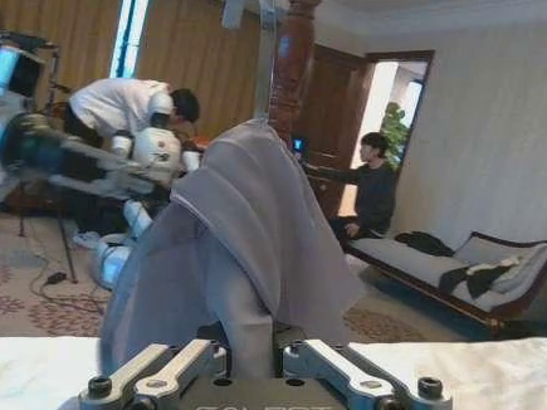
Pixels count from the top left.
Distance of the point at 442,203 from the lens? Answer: 4.41 meters.
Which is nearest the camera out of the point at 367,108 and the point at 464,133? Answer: The point at 464,133.
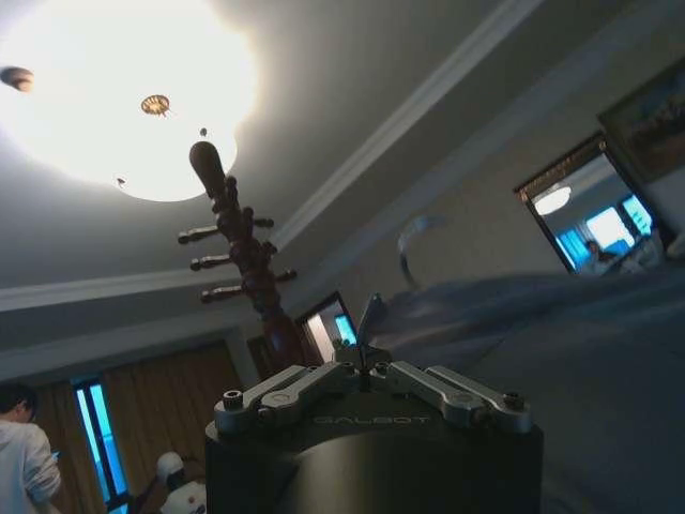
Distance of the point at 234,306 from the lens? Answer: 5.26 meters.
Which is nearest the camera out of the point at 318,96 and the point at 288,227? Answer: The point at 318,96.
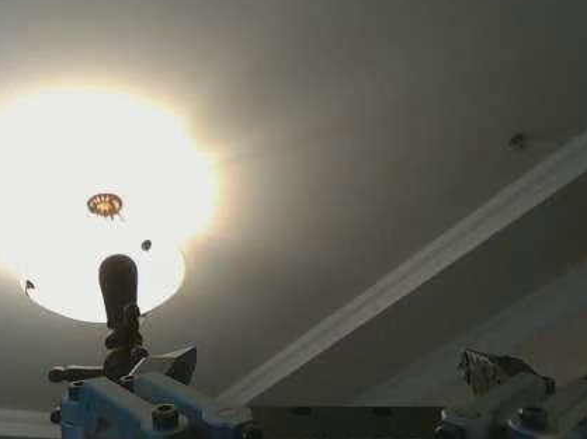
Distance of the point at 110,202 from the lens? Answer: 2.24 meters.
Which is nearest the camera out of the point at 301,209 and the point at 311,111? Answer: The point at 311,111.
